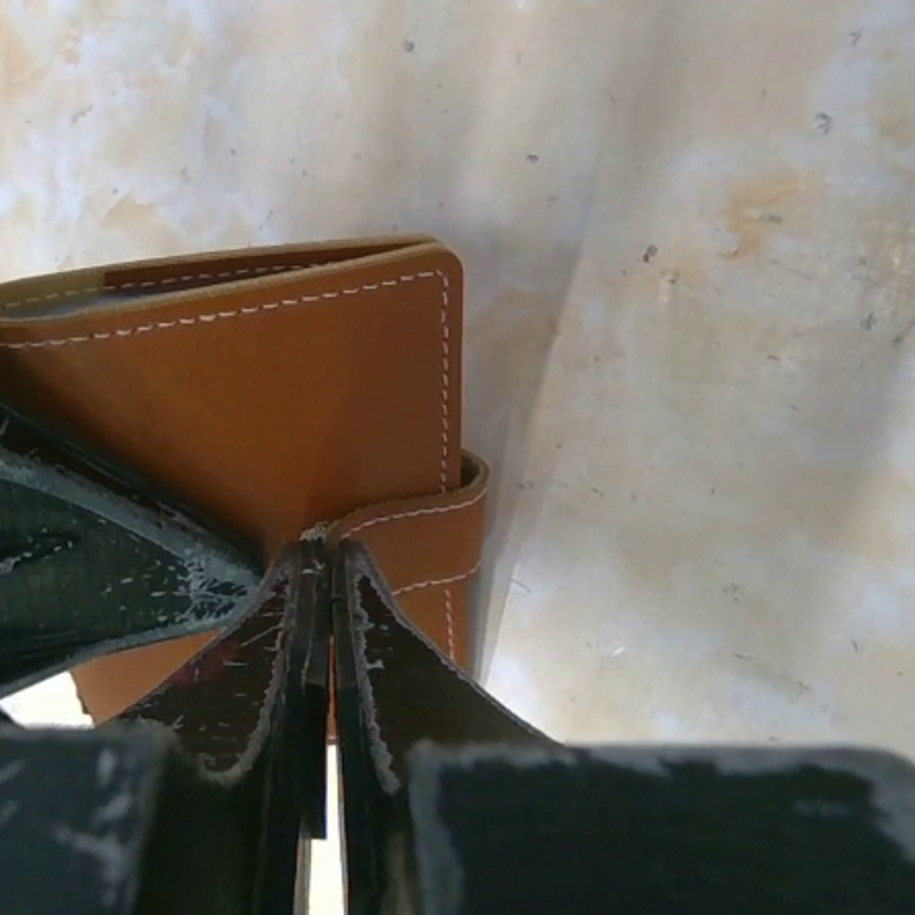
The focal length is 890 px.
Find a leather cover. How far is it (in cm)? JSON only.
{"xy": [252, 369], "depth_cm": 13.2}
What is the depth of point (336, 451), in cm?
14.3
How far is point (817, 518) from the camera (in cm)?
14.0
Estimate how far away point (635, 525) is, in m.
0.159
